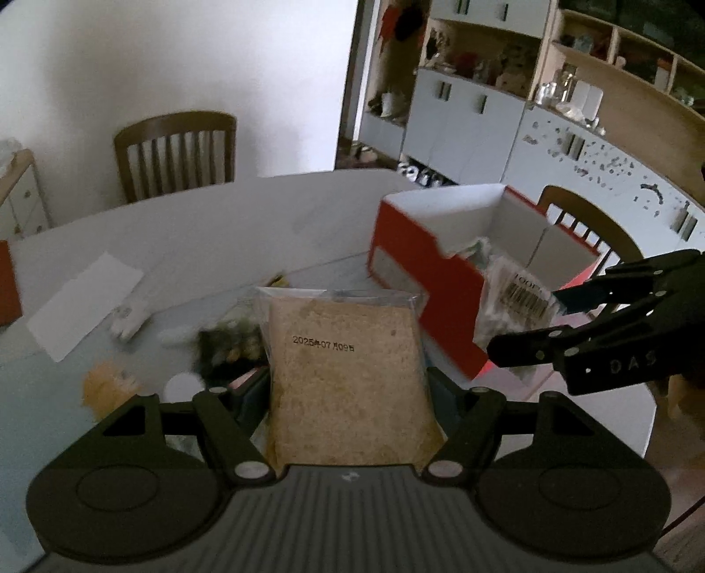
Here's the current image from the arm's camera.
- the bagged bread slice at pixel <348, 379> camera distance (m): 0.139
- the tabletop at pixel <185, 221> vs the spot at pixel <589, 92> closest: tabletop at pixel <185, 221>
- foreground pick, the spot at pixel <473, 302> vs the spot at pixel <539, 90>: spot at pixel <473, 302>
- the spot at pixel <453, 158> depth (from camera) (m): 2.258
- farther object (the spot at pixel <447, 68> | the spot at pixel <584, 265>): spot at pixel <447, 68>
